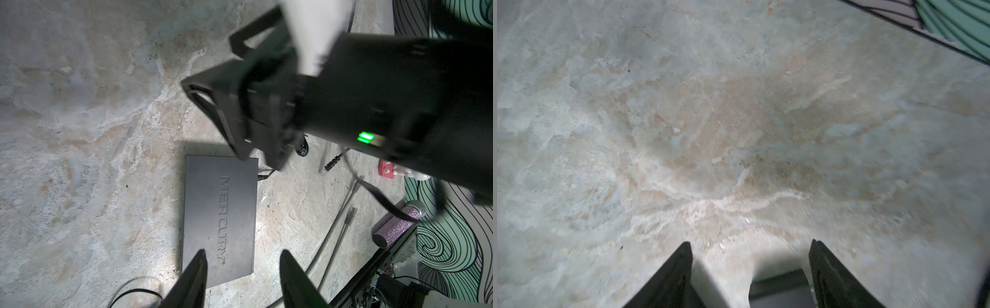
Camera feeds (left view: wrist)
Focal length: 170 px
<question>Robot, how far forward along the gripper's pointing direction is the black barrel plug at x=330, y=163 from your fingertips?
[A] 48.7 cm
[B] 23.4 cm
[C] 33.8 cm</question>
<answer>[B]</answer>
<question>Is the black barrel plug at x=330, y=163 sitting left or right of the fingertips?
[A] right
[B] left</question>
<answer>[A]</answer>
